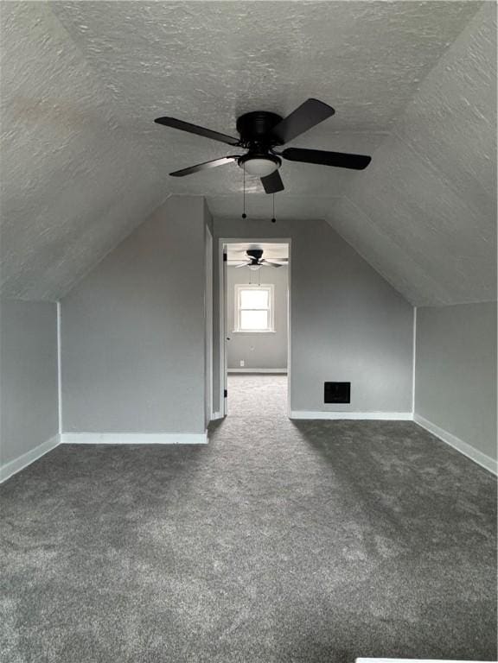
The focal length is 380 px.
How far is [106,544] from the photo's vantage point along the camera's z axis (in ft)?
6.57

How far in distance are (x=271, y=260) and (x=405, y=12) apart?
20.8 feet

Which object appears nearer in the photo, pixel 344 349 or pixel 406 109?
pixel 406 109

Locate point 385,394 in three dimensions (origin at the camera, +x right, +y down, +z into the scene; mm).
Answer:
(1628, 760, 4508)

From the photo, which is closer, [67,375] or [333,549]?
[333,549]

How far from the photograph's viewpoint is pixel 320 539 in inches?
81.4

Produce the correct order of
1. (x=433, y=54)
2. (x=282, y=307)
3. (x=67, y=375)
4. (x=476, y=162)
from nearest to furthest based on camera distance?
(x=433, y=54), (x=476, y=162), (x=67, y=375), (x=282, y=307)

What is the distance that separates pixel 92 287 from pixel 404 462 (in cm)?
326

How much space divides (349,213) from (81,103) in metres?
2.62

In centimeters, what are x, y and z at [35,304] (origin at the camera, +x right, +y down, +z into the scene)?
(-186, -24, 330)

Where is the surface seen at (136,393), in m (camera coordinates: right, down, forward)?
(-1.09, 0.60, 3.66)

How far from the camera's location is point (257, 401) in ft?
18.1

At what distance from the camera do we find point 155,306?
3652 mm

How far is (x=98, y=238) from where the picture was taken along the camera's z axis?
10.7 ft

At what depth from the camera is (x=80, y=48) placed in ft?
5.38

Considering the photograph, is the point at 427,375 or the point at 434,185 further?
the point at 427,375

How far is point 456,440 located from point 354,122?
9.50 ft

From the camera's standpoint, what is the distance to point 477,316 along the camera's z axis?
3.25m

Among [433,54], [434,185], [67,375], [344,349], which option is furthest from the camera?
[344,349]

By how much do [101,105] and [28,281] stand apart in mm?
1576

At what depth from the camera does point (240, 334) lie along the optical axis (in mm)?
8570

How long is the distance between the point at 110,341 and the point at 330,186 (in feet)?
8.29

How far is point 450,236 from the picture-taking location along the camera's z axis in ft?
8.96
